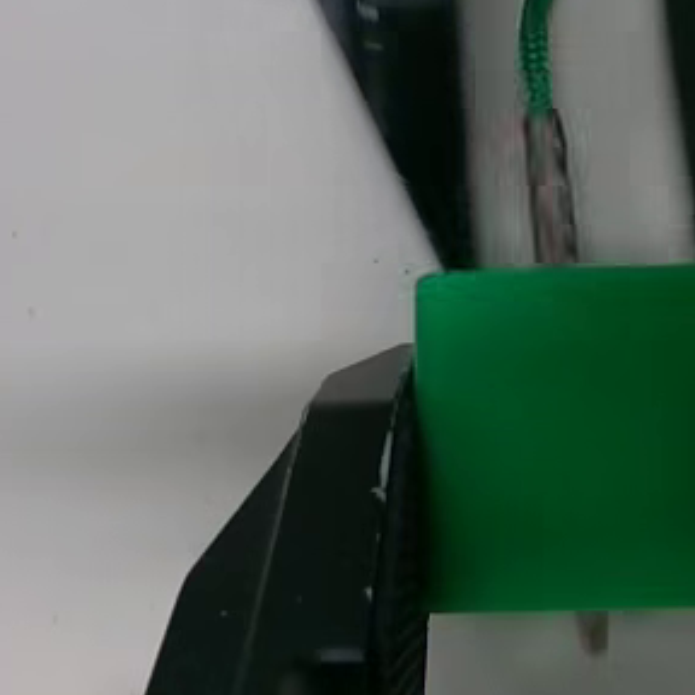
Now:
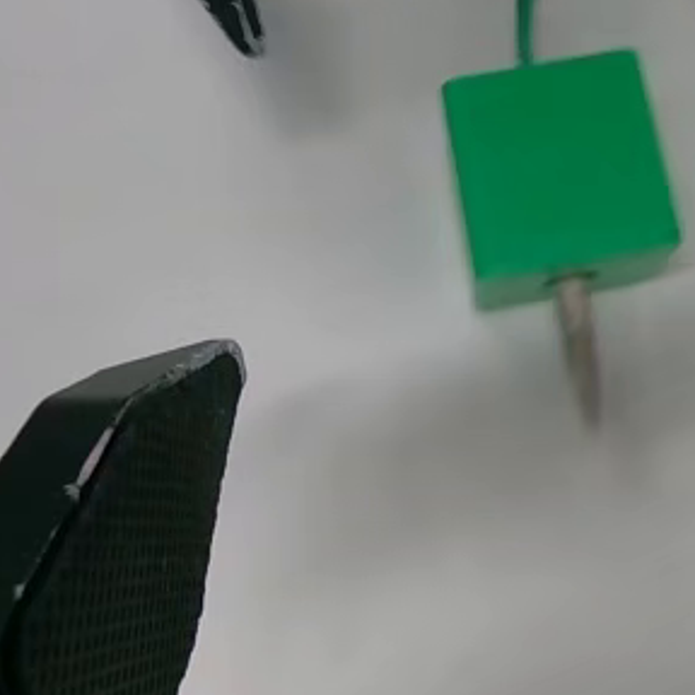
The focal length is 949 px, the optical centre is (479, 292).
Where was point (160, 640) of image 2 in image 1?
on the gripper
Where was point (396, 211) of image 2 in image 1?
hidden
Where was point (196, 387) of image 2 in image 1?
on the gripper
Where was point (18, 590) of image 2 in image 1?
on the gripper
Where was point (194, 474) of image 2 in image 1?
on the gripper
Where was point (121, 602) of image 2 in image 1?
on the gripper
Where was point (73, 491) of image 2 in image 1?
on the gripper
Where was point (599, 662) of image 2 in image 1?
out of view
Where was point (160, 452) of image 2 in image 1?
on the gripper
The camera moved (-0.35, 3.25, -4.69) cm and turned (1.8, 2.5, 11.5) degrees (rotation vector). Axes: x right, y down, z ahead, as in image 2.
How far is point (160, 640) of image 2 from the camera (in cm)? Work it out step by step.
Same point in image 1: it moves with the camera, so can't triangulate
Depth ≈ 7.8 cm
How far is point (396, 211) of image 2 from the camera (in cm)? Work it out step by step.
Same point in image 1: hidden, so can't triangulate
Depth ≈ 15.4 cm
